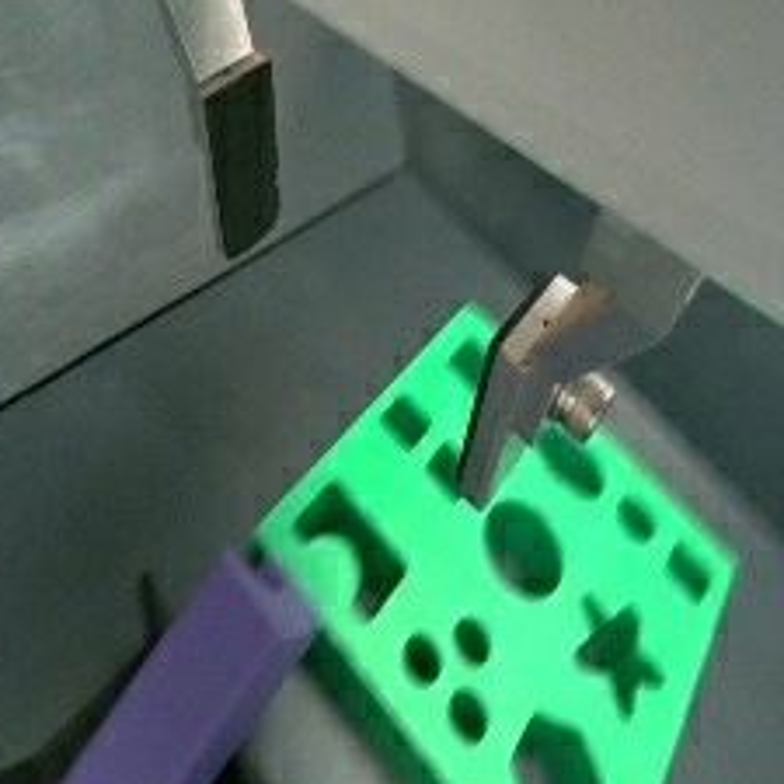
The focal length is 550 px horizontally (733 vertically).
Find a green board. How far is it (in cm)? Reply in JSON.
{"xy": [527, 663], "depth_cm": 30.4}
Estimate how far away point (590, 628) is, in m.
0.322
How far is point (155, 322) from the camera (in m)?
0.429
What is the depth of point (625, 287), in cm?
9.8
